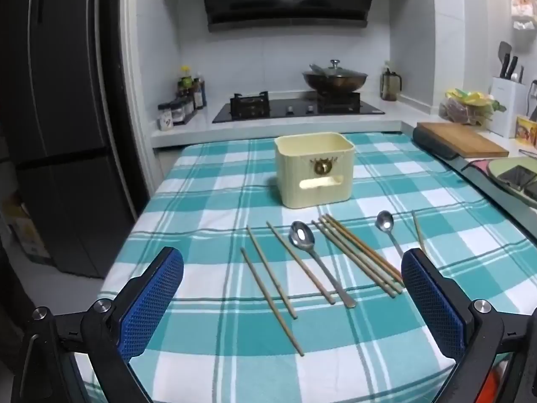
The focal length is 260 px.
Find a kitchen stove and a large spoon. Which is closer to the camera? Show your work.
Kitchen stove: at (242, 108), depth ≈ 113.8 cm
Large spoon: at (301, 236), depth ≈ 45.2 cm
Comparison: 45.2 < 113.8
Answer: large spoon
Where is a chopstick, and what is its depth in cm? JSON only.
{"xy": [246, 259], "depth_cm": 42.1}
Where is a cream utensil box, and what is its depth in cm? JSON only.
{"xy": [314, 165], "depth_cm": 52.2}
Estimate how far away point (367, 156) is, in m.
0.810
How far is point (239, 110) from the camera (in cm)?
113.6
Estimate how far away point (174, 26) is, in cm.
115.0
